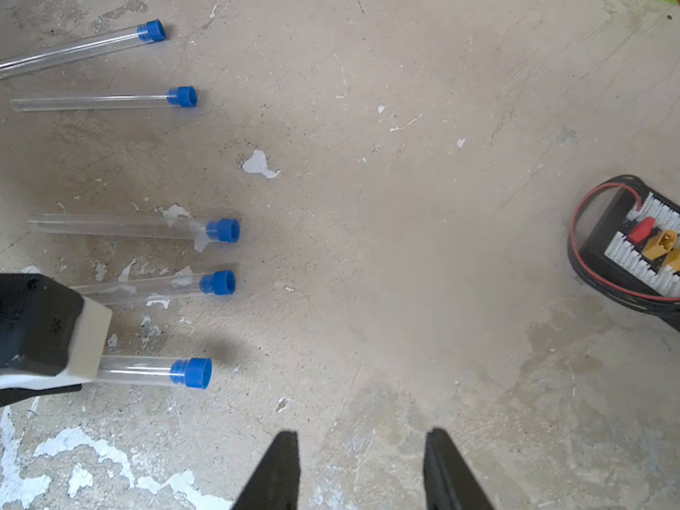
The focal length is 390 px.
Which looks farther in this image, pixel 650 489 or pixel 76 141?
pixel 76 141

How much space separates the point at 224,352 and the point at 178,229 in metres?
0.095

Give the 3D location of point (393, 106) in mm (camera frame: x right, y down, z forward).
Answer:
(46, -117, 325)

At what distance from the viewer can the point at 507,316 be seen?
267 millimetres

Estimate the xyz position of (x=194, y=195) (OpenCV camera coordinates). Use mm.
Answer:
(-114, -45, 314)

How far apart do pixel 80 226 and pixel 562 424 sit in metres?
0.363

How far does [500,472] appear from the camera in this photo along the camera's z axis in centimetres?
24.0

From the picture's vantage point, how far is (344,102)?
0.330 meters

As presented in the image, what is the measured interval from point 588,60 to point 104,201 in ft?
1.376

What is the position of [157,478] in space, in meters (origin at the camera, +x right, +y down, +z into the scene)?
(-0.111, 0.126, 0.256)

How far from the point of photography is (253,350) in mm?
274

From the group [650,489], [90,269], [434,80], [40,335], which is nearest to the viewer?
[40,335]

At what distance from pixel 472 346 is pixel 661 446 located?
0.121 metres

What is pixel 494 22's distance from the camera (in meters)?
0.345

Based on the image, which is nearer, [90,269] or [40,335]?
[40,335]

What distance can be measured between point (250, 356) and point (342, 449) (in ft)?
0.266

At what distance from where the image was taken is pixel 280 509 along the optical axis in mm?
79

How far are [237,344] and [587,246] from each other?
9.67 inches

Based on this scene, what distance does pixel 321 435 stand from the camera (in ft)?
0.836

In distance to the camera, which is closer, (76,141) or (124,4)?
(76,141)

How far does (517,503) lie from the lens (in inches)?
9.24

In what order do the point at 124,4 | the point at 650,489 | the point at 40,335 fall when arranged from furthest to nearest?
the point at 124,4
the point at 650,489
the point at 40,335

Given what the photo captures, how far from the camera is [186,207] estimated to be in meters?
0.311
